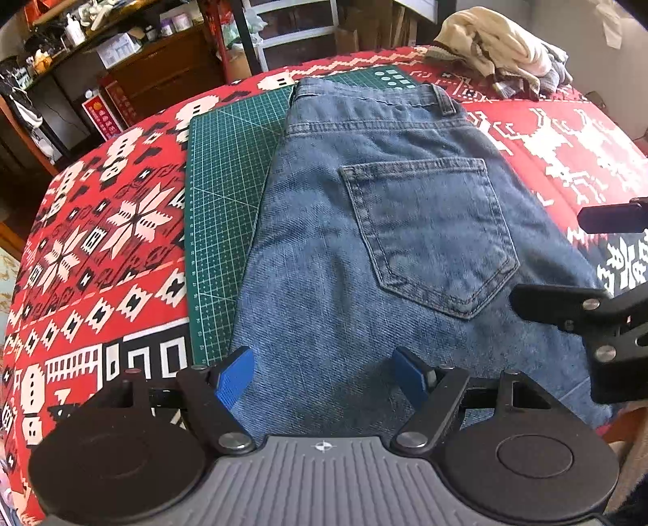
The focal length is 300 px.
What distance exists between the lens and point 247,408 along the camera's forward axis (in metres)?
0.160

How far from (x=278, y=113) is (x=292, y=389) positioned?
29.7cm

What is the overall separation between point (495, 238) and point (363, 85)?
10.54 inches

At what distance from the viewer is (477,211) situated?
193 mm

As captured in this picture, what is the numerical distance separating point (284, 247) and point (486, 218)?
14.4cm

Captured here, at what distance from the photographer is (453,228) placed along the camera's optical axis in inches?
7.49

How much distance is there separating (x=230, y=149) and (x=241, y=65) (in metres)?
1.121

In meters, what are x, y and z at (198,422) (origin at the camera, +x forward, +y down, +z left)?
(0.064, 0.034, 0.031)

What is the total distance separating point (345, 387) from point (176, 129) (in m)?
0.383

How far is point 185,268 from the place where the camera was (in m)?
0.221

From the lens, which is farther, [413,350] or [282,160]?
[282,160]

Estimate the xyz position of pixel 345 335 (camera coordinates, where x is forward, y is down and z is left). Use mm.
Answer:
(172, 31, -13)

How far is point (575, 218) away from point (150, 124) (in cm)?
55.7

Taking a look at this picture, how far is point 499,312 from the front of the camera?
0.163m

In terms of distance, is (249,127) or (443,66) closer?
(249,127)

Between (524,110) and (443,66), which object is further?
(443,66)

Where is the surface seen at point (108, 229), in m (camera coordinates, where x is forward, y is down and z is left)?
(0.265, -0.058, 0.235)

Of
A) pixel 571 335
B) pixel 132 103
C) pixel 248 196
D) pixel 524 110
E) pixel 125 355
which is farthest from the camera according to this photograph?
pixel 132 103

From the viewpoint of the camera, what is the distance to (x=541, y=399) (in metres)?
0.067

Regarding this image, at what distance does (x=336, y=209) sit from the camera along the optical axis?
0.677ft

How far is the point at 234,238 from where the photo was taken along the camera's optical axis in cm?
22.8

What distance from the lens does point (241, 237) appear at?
22.8 centimetres

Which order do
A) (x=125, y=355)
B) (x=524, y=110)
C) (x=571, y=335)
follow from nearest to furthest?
(x=571, y=335), (x=125, y=355), (x=524, y=110)
